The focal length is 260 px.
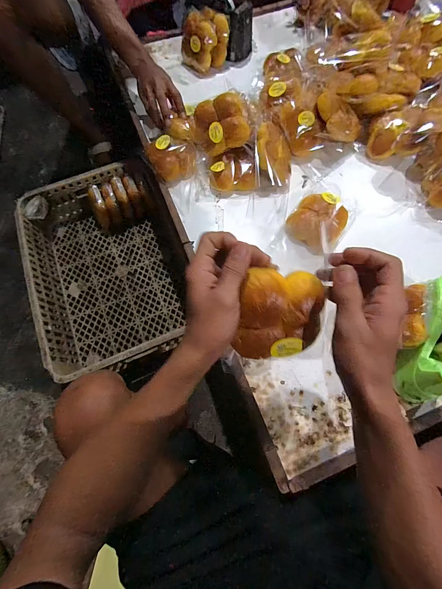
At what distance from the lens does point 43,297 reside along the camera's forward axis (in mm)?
696

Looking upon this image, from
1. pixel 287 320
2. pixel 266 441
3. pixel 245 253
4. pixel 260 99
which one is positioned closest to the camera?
pixel 245 253

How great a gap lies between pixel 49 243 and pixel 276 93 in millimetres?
771

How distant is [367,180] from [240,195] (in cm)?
29.7

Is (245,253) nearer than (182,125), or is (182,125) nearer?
(245,253)

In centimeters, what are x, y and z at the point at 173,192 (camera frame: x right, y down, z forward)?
(-10.7, -23.0, 58.5)

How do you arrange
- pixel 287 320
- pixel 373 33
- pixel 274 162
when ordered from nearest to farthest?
pixel 287 320
pixel 274 162
pixel 373 33

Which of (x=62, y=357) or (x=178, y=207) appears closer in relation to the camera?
(x=178, y=207)

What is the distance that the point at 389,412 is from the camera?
228 millimetres

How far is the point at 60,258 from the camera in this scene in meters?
0.828

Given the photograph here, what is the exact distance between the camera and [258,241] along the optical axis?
0.558 metres

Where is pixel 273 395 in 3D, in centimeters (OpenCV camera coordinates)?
(9.3, 17.9, 45.9)

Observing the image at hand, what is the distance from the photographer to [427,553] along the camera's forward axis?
215mm

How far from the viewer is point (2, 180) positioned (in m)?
0.967

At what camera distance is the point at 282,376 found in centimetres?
46.7

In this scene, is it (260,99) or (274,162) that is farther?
(260,99)

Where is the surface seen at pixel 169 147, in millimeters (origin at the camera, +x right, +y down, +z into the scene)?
(-117, -333, 587)

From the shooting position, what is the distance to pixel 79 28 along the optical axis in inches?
29.58

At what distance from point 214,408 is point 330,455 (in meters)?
0.204

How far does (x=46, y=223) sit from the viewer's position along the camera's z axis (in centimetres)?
80.7

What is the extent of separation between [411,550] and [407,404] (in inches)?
11.05

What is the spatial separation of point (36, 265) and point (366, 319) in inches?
32.33

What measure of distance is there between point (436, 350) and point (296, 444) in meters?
0.265
